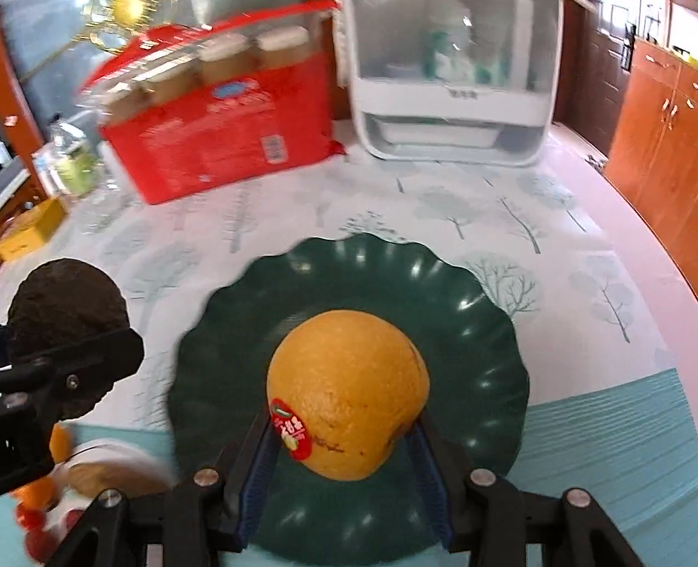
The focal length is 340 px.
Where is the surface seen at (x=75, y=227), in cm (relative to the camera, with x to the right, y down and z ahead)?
(-47.7, -11.7, 44.4)

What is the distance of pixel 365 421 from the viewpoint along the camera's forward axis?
0.276ft

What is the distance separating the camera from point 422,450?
0.285 ft

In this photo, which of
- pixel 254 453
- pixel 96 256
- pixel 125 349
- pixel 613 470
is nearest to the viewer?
pixel 254 453

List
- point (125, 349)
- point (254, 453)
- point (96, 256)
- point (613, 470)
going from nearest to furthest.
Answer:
1. point (254, 453)
2. point (125, 349)
3. point (613, 470)
4. point (96, 256)

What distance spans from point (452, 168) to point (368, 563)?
417 millimetres

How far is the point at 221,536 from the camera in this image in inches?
2.11

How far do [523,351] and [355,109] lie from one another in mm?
324

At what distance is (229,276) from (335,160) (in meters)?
0.224

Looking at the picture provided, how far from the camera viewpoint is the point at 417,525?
0.461 feet

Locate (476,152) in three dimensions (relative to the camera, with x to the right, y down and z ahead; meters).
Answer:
(0.168, -0.177, 0.402)

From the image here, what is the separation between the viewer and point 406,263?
0.265 meters

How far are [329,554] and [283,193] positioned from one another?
0.364 meters

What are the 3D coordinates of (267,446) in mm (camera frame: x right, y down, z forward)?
(-23, 46, 86)

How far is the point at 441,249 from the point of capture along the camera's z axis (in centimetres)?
30.2

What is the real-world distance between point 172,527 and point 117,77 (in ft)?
1.477

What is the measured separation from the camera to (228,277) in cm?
30.5

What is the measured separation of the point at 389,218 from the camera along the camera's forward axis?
13.35 inches

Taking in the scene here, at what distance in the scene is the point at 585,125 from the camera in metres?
2.125

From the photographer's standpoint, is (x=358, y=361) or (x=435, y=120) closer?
(x=358, y=361)

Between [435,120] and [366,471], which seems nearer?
[366,471]
